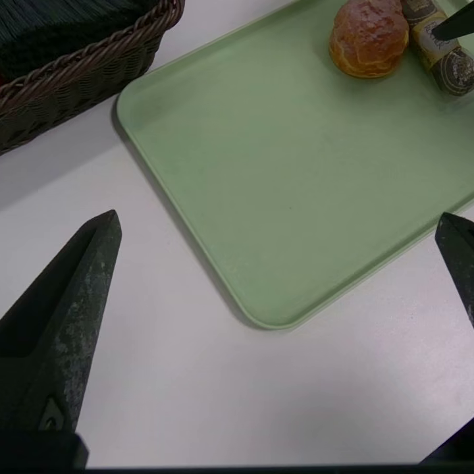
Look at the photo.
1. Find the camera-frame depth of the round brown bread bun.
Close to 380 millimeters.
